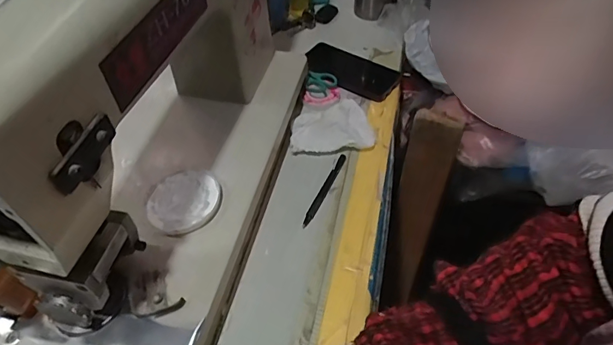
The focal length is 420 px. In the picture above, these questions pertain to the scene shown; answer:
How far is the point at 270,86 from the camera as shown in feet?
2.058

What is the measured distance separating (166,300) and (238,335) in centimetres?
8.4

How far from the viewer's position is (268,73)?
628 millimetres

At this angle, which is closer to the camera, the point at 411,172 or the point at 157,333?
the point at 157,333

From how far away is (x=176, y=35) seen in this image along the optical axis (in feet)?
1.242

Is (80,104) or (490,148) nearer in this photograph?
(80,104)

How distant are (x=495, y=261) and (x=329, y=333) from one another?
18.3 cm

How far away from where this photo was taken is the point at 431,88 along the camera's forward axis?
782 mm

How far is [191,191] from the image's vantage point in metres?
0.485

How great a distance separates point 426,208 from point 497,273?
1.568 ft

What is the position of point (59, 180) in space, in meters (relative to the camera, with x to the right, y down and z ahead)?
(-0.159, 0.005, 0.269)

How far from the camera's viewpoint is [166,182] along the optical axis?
0.491m

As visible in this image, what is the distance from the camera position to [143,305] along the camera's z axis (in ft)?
1.301

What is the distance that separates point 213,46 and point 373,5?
409 millimetres

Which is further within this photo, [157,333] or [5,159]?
[157,333]

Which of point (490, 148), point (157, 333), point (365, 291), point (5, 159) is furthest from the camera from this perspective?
point (490, 148)

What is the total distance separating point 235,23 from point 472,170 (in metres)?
0.439

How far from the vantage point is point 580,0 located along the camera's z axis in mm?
520

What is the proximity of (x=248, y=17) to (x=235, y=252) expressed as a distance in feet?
0.960

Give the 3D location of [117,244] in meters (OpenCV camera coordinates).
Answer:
(-0.166, 0.064, 0.368)

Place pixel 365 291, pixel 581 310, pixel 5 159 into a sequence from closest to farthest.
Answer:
1. pixel 5 159
2. pixel 581 310
3. pixel 365 291

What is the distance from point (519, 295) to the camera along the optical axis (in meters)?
0.316

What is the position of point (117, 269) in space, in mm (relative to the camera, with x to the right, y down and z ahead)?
(-193, 99, 426)
